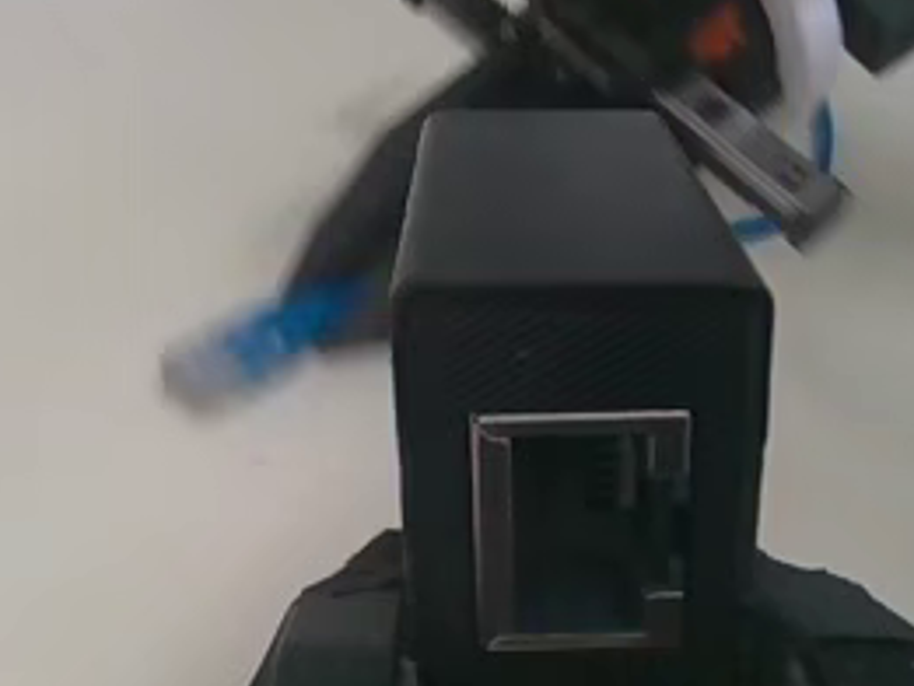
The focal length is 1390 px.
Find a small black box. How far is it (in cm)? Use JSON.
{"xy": [579, 309], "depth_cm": 7.5}
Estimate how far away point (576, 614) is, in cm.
7.9
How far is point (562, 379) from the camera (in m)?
0.076
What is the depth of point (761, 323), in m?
0.076
